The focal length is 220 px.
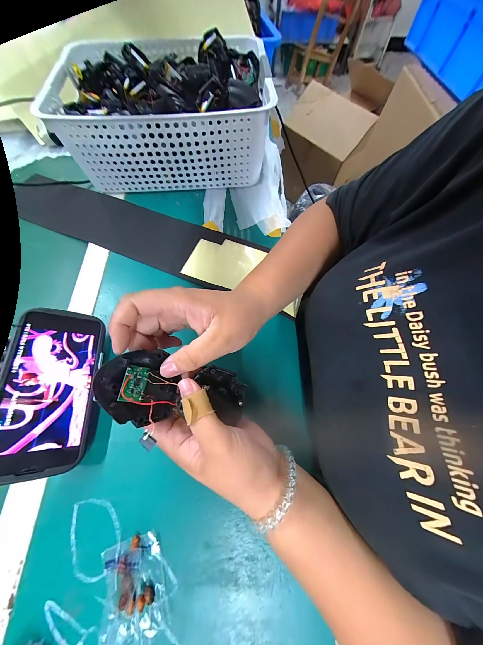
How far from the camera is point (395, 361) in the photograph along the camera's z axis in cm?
16.9

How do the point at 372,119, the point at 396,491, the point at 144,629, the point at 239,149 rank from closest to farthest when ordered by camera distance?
the point at 396,491 → the point at 144,629 → the point at 239,149 → the point at 372,119

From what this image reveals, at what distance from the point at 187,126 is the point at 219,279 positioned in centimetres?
22.3

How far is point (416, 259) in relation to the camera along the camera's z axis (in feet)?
0.534

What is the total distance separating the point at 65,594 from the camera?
21.0cm

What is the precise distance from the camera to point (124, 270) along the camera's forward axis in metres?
0.355

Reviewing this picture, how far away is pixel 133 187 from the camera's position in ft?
1.344

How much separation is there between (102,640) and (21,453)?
0.598ft

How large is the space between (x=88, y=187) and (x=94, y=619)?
605mm

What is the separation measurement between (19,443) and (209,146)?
0.450 m

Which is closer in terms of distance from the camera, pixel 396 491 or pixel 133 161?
pixel 396 491

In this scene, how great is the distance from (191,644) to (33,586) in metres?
0.160

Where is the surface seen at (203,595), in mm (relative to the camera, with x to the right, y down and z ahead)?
(-36, 264, 212)

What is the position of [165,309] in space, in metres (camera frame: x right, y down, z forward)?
(-0.059, -0.010, 0.169)

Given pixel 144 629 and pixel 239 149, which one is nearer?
pixel 144 629

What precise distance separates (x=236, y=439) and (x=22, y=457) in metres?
0.220

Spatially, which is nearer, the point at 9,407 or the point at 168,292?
the point at 168,292

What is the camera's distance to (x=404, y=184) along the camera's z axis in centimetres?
18.9

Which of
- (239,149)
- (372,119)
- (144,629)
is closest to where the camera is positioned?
(144,629)

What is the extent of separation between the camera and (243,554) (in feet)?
0.738

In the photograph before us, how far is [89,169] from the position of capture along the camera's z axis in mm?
378

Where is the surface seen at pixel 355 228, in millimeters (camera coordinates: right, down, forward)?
(131, -108, 253)

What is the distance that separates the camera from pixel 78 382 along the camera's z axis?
25.8cm
